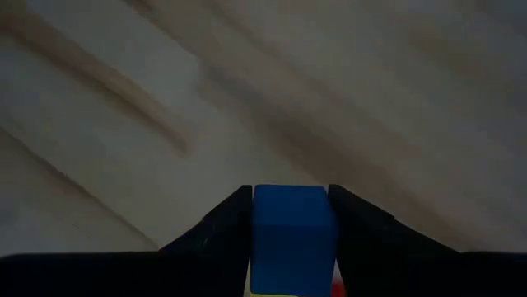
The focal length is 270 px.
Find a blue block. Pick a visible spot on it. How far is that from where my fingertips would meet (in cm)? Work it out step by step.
Where the fingertips would meet: at (292, 195), depth ≈ 10.9 cm
Blue block: at (295, 229), depth ≈ 8.4 cm
Ahead = object depth − fingertip depth = 8.4 − 10.9 = -2.5 cm
Right of the fingertips ≈ -0.1 cm
Down from the fingertips ≈ 0.7 cm
Distance = √(ahead² + right² + down²) = √((-2.5)² + (-0.1)² + 0.7²) = 2.6 cm
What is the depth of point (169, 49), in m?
0.19
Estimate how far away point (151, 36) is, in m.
0.19
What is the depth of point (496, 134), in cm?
16.3
